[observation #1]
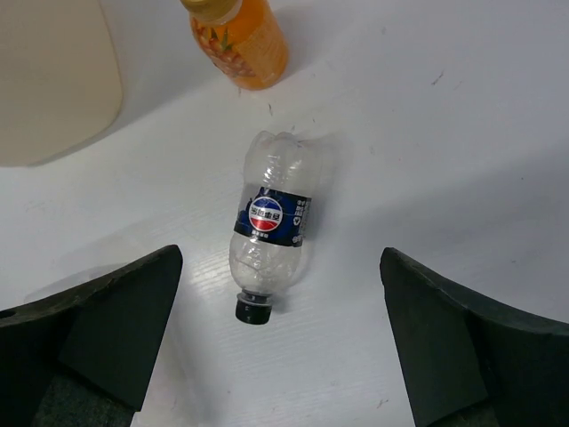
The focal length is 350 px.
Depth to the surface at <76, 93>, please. In camera coordinates, the surface at <76, 93> has a depth of 11.8 inches.
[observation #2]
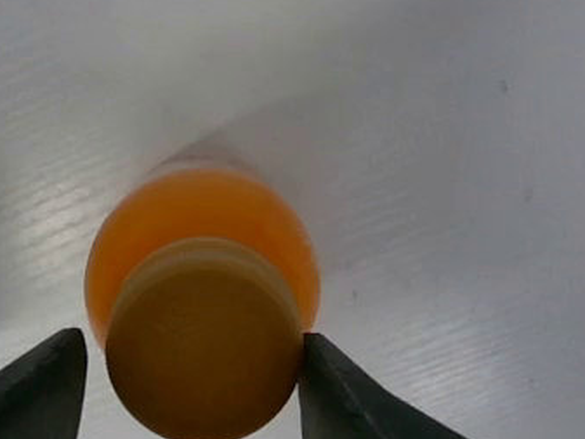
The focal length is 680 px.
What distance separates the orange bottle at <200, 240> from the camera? The orange bottle at <200, 240> appears at a camera distance of 5.7 inches.
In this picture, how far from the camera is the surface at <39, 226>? The distance between the lens and the surface at <39, 226> is 9.1 inches.
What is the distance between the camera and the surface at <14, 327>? Relative to the camera, the surface at <14, 327> sits at a depth of 9.3 inches.
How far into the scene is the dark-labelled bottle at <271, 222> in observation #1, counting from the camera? The dark-labelled bottle at <271, 222> in observation #1 lies at roughly 10.5 inches from the camera.
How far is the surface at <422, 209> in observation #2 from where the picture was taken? Along the camera's viewing axis, the surface at <422, 209> in observation #2 is 9.9 inches out.
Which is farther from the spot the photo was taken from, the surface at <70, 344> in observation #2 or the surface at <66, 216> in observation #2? Of the surface at <70, 344> in observation #2 and the surface at <66, 216> in observation #2, the one with the larger depth is the surface at <66, 216> in observation #2.
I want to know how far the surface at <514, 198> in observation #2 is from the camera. The distance between the camera and the surface at <514, 198> in observation #2 comes out to 10.0 inches.
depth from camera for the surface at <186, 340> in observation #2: The photo places the surface at <186, 340> in observation #2 at a depth of 5.1 inches.
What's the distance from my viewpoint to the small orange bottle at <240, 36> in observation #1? As far as I can tell, the small orange bottle at <240, 36> in observation #1 is 9.7 inches from the camera.
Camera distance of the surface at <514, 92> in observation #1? The camera is separated from the surface at <514, 92> in observation #1 by 11.0 inches.
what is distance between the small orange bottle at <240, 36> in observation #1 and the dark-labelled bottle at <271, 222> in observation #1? From the small orange bottle at <240, 36> in observation #1 to the dark-labelled bottle at <271, 222> in observation #1 it is 5.4 inches.
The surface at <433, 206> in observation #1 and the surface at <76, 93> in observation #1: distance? The actual distance between the surface at <433, 206> in observation #1 and the surface at <76, 93> in observation #1 is close to 12.6 inches.
